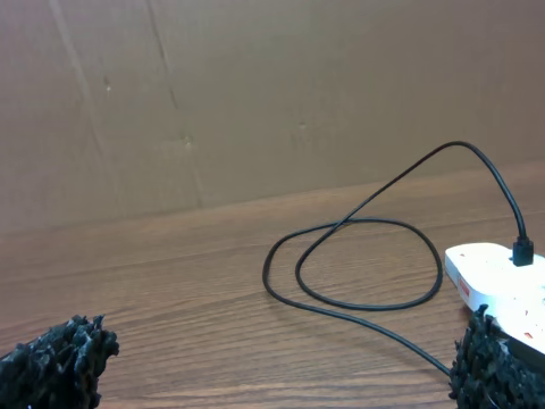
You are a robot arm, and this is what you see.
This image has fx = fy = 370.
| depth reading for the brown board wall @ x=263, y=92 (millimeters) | 573 |
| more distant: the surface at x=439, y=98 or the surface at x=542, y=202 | surface at x=439, y=98 |
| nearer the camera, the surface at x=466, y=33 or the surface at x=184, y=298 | surface at x=184, y=298 |
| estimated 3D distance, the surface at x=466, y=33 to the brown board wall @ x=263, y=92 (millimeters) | 309 |
